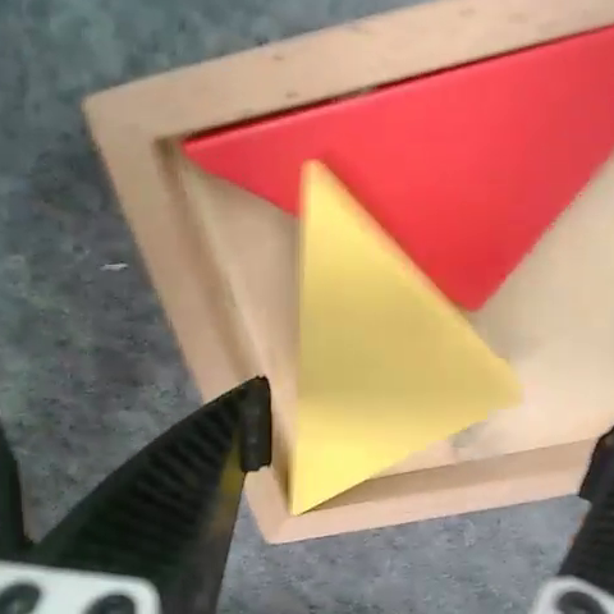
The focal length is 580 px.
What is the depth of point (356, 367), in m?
0.140
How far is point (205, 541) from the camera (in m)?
0.086
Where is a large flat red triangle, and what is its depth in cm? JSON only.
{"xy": [495, 154], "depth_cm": 11.4}
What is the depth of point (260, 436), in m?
0.115
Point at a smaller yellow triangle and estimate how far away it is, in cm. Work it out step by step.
Location: (380, 360)
Edge pixels: (300, 337), (486, 345)
Apparent size = sqrt((486 - 300)^2 + (345 - 337)^2) = 186 px
Real size: about 4.4 cm
Distance from the camera = focal length * real size / apparent size = 580 * 4.4 / 186 = 13.7 cm
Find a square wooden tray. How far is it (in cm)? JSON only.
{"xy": [146, 244], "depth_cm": 12.1}
